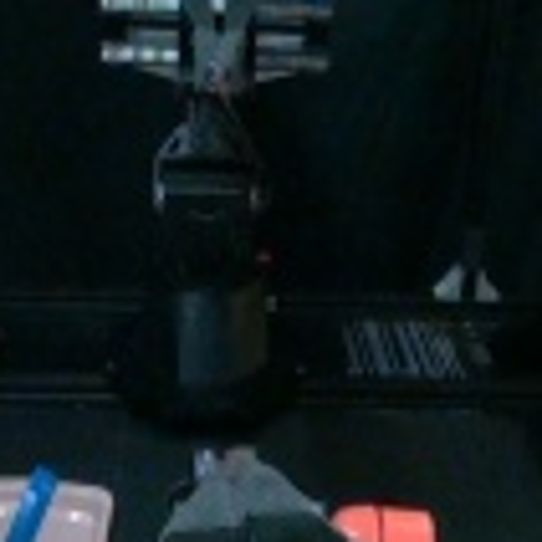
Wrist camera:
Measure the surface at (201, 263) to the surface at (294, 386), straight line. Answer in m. roughly 0.120 m
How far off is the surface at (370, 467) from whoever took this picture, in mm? 677 mm from the camera.
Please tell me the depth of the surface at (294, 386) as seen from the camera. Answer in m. That's 0.744 m.
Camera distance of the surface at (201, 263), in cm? Roughly 73.1 cm.
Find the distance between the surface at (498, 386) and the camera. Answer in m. Somewhere near 0.769 m.
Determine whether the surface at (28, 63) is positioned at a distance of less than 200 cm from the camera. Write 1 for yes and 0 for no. 1
